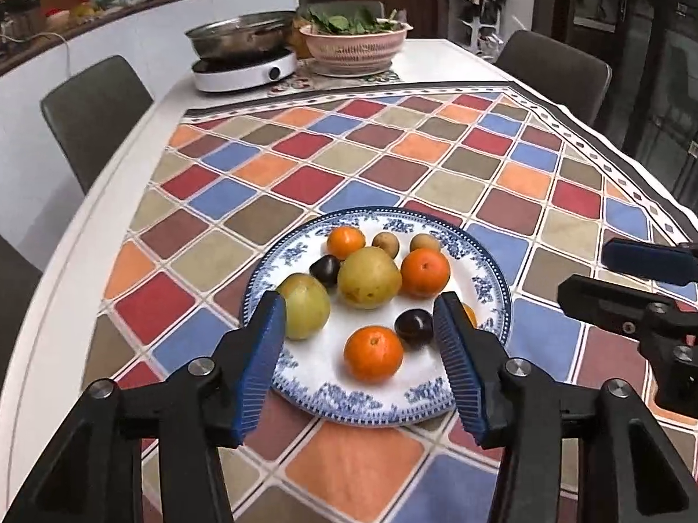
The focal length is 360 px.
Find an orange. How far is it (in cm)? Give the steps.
Pixel: (374, 350)
Edges: (346, 364), (401, 343)
Size in the image = √((401 - 346)² + (364 - 343)²) = 59 px
Real size ≈ 3.9 cm
Distance from the camera = focal length × real size / size in the image = 360 × 3.9 / 59 = 23.8 cm
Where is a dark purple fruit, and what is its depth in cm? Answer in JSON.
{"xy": [413, 324], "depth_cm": 24.6}
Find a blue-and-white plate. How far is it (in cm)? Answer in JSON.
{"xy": [310, 373], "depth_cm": 23.1}
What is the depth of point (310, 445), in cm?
19.6
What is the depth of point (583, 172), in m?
0.443
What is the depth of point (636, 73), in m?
1.128
